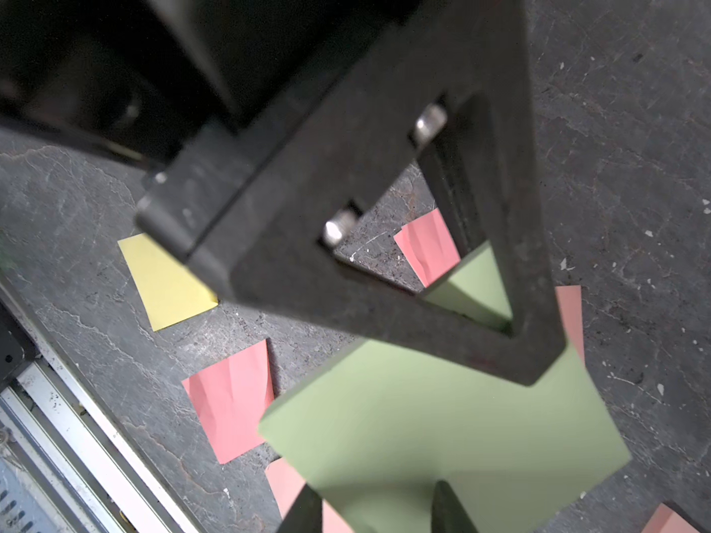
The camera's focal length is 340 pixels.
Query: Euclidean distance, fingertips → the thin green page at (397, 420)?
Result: 2.5 cm
